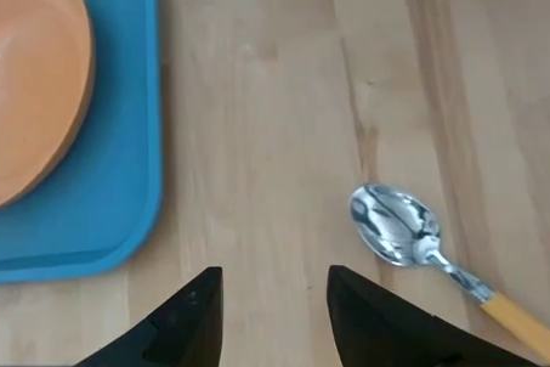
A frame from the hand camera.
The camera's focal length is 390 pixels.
- Along the image's horizontal axis, which side of the jaws does the spoon at pixel (401, 227) fall on?
= right
- How should the gripper move sideways to get away from the tray at pixel (128, 181): to the left or to the right?
= right
